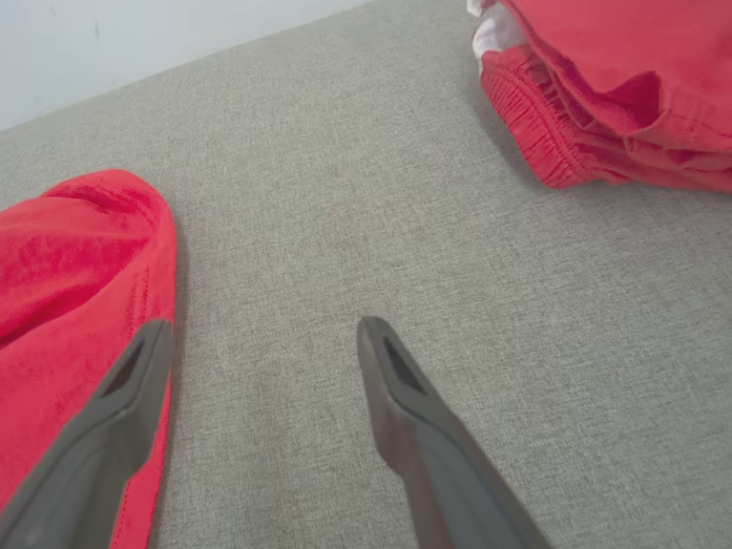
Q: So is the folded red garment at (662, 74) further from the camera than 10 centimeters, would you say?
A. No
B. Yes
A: B
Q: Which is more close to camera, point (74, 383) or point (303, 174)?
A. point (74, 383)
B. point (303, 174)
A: A
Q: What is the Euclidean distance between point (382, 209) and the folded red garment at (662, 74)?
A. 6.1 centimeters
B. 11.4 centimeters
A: B
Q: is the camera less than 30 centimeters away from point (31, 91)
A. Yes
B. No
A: B
